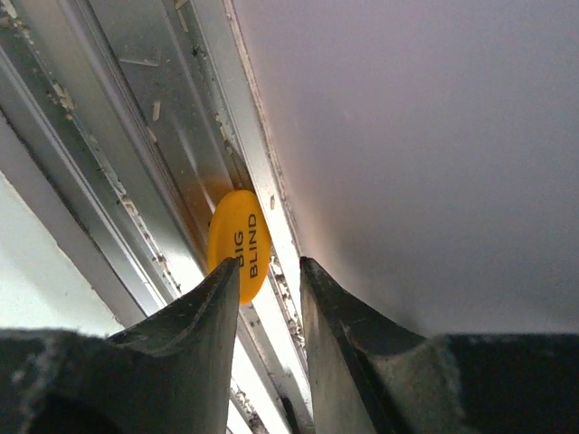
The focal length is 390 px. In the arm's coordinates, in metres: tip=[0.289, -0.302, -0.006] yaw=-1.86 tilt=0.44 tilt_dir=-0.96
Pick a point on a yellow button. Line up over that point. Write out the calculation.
Yellow button: pixel (240, 235)
Spot straight below the gripper: (253, 234)
Gap right in the picture ≈ -0.007 m
Gap up in the picture ≈ 0.002 m
Picture right, in the arm's axes = (cos(yaw), sin(yaw)) = (cos(-1.86), sin(-1.86)) = (-0.285, -0.958)
Picture up, in the arm's axes = (-sin(yaw), cos(yaw)) = (0.958, -0.285)
Move = gap right * picture right + gap up * picture up = -0.007 * (-0.285, -0.958) + 0.002 * (0.958, -0.285) = (0.004, 0.006) m
New position = tip + move = (0.289, -0.302) + (0.004, 0.006) = (0.293, -0.296) m
Distance to move = sqrt(0.004^2 + 0.006^2) = 0.007 m
Already lined up (within 0.02 m)? 0.007 < 0.02, so yes
